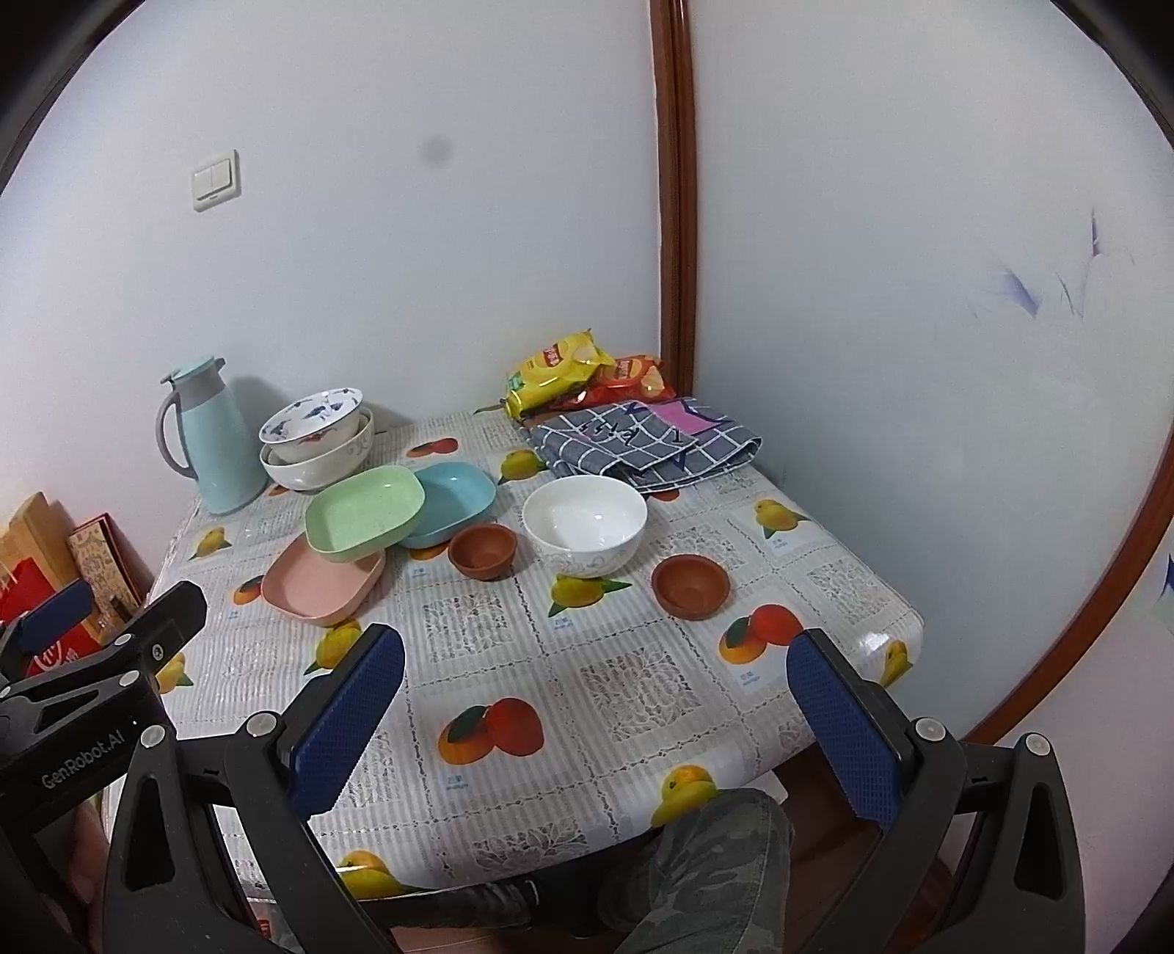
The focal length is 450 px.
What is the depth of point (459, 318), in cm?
70.3
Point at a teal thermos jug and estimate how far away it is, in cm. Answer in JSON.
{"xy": [226, 468], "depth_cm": 51.8}
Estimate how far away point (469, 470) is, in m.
0.567
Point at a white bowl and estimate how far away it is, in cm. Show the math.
Pixel: (585, 521)
Edge pixels: (524, 526), (644, 526)
Span in the image = 644 - 524 = 120 px
Physical span ~ 11.7 cm
Depth = focal length * physical span / span in the image = 450 * 11.7 / 120 = 43.9 cm
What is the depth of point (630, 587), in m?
0.433
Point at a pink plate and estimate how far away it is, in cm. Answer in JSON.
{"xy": [315, 591], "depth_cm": 41.8}
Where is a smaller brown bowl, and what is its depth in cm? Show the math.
Pixel: (690, 584)
Edge pixels: (652, 587), (729, 587)
Span in the image = 729 - 652 = 77 px
Physical span ~ 7.1 cm
Depth = focal length * physical span / span in the image = 450 * 7.1 / 77 = 41.5 cm
